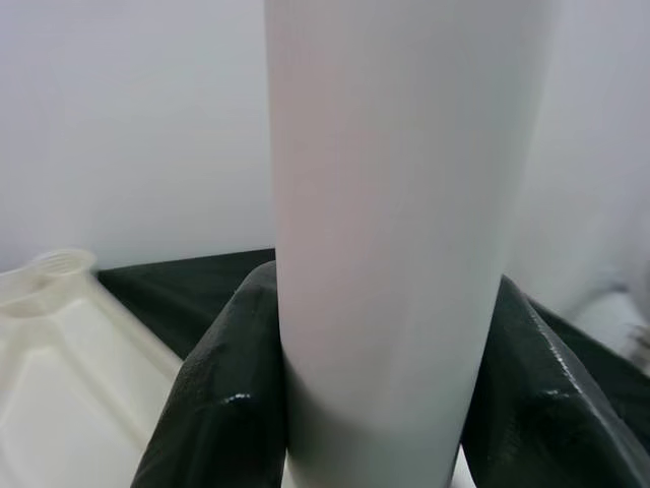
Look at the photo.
For this image, determine the depth of the point at (467, 449). Use cm. 6.7
What's the range from the camera to the point at (506, 352) (cm)? 6.0
Camera-to-white table leg at (391, 234) range (cm)? 5.3
Based on this photo, what's the distance between the white table leg at (391, 234) and the point at (76, 361) (cm)? 39.0
Give an estimate of the distance between the point at (340, 263) and the point at (467, 449). Use cm. 4.0
